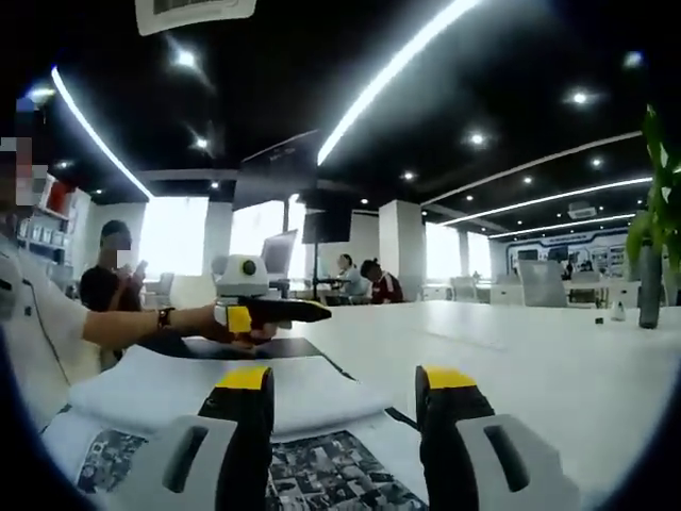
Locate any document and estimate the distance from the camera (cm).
(202, 390), 16.8 cm
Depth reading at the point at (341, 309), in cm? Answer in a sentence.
It's roughly 85.6 cm from the lens.
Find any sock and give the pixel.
I'd need a view that shows the sock, and this one doesn't.
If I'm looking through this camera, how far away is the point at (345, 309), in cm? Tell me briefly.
85.7 cm.
